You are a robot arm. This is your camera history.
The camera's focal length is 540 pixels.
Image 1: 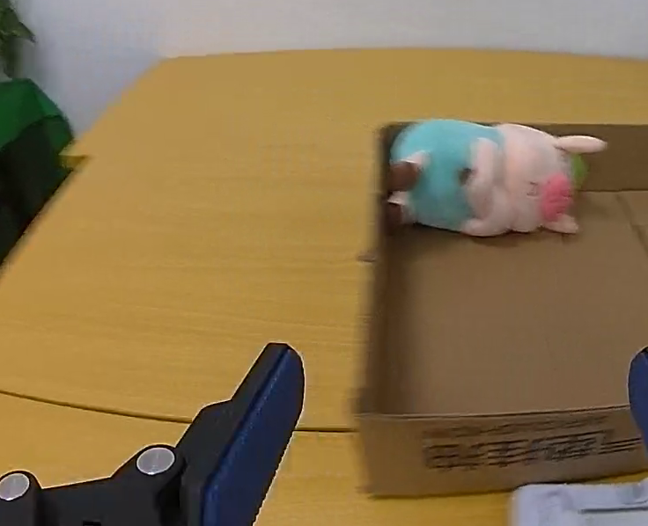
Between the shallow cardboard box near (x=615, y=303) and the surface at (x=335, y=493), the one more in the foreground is the surface at (x=335, y=493).
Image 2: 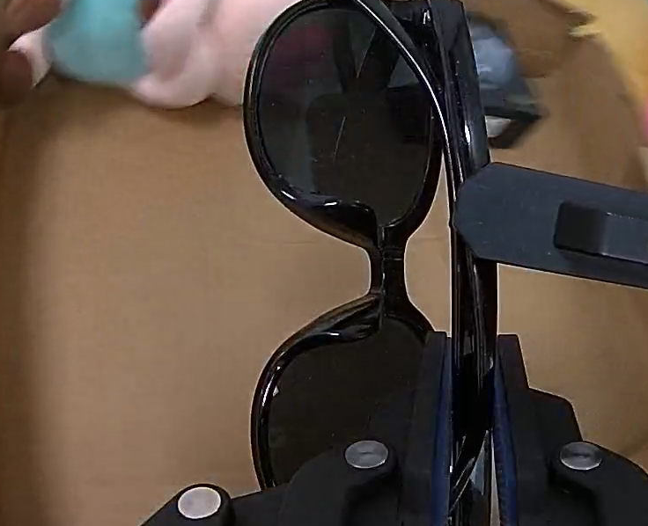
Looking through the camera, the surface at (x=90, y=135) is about 25.6 cm away.
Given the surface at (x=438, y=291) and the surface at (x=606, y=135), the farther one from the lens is the surface at (x=606, y=135).
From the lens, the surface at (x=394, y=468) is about 7.8 cm away.
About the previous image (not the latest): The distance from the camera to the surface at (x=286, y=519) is 31.1 cm.
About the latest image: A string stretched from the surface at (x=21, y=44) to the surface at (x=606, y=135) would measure 41.6 cm.
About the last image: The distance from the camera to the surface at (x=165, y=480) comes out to 20.9 cm.
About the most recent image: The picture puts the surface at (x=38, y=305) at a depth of 21.6 cm.
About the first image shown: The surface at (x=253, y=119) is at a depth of 73.9 cm.
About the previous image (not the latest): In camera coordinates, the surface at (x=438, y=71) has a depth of 83.2 cm.
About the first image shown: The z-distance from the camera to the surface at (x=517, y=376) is 36.1 cm.
